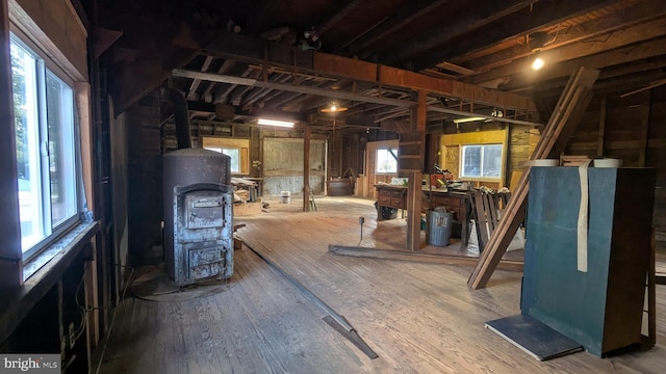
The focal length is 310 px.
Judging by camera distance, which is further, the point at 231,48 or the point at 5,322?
the point at 231,48

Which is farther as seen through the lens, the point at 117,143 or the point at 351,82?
the point at 351,82

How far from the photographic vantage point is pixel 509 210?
313 centimetres

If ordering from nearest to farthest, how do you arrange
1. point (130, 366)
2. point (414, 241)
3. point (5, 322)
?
point (5, 322)
point (130, 366)
point (414, 241)

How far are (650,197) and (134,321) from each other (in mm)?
3925

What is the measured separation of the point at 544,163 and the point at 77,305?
11.1ft

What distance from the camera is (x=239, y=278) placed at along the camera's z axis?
137 inches

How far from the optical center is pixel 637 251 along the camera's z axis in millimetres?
2141

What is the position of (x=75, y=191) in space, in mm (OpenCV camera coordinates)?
(-1680, 31, 2031)

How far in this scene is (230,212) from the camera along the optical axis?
3326 mm

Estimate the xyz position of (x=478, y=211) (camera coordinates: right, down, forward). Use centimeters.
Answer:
(222, 37, 477)

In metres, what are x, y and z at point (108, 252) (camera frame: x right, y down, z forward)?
(-1.79, 0.53, 2.49)

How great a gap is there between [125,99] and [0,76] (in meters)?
2.10

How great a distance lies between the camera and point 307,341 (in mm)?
2262

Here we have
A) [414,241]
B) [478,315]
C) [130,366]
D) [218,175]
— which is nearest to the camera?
[130,366]

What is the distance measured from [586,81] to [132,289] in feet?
16.0

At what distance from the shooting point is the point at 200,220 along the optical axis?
3.15 meters

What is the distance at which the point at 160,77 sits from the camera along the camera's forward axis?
2873 millimetres

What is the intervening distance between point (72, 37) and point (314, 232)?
465 centimetres

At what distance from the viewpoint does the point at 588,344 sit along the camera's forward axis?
2.16 meters

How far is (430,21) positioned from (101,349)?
4114mm

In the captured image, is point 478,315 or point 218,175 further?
point 218,175

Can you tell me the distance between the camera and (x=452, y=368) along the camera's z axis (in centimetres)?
199
